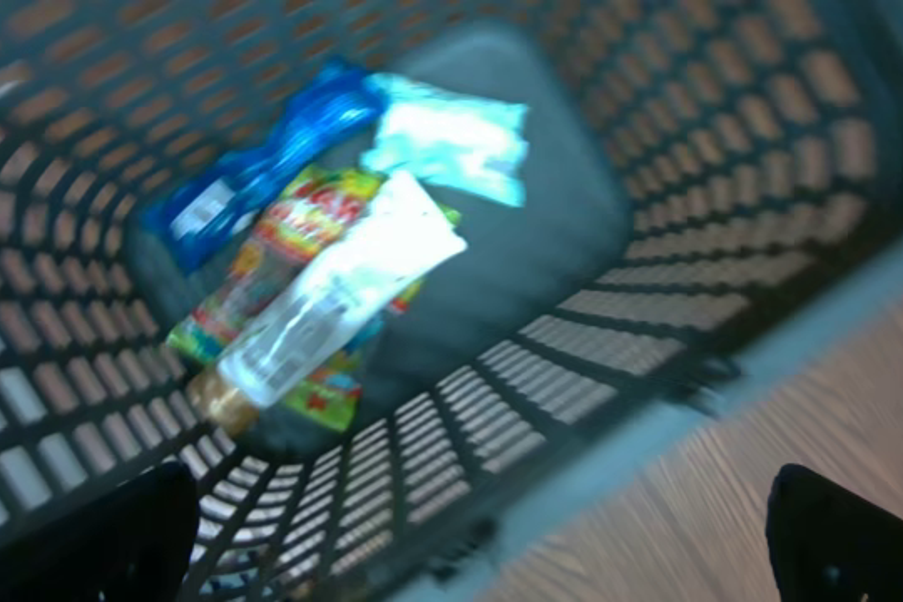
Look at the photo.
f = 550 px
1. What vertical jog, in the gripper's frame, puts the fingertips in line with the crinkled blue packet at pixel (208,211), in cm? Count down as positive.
3.7
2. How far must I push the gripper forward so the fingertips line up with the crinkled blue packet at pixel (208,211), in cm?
29.9
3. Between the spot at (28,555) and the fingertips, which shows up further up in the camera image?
the fingertips
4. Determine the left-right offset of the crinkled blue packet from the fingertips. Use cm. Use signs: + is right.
-18.9
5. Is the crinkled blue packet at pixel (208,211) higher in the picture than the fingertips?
yes
